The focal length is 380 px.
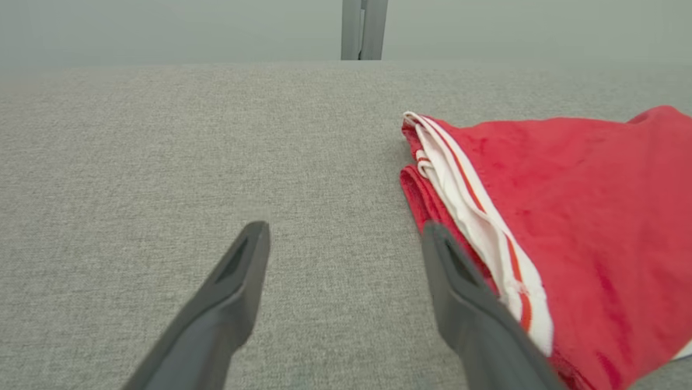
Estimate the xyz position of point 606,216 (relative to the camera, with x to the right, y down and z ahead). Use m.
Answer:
(0.119, 0.010, 0.174)

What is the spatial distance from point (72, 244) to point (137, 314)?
0.06 metres

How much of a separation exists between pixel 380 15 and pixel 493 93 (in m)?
0.40

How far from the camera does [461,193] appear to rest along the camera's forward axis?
0.19 m

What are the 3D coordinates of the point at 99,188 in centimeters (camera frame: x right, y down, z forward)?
(-14.2, -0.4, 21.3)

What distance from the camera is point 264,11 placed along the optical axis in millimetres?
616

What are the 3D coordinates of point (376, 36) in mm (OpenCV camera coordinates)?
(53, -277, 678)

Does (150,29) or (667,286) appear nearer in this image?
(667,286)

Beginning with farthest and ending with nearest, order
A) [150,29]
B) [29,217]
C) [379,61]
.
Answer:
[150,29]
[379,61]
[29,217]

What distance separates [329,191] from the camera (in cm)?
22.1

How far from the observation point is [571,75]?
1.274 feet

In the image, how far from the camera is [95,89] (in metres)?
0.31

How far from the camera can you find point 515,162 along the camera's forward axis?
216 millimetres

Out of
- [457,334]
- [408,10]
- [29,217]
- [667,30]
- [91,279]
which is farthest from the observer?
[667,30]

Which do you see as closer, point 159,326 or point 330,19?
point 159,326

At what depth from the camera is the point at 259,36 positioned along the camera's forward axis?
0.64m

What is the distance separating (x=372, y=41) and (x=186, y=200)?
0.57 meters

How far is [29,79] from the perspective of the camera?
0.34 metres

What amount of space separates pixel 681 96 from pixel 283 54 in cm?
54.4

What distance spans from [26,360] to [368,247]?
153mm

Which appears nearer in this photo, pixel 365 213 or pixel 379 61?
pixel 365 213

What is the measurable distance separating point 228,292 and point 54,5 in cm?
69.6

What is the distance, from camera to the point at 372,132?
10.62 inches
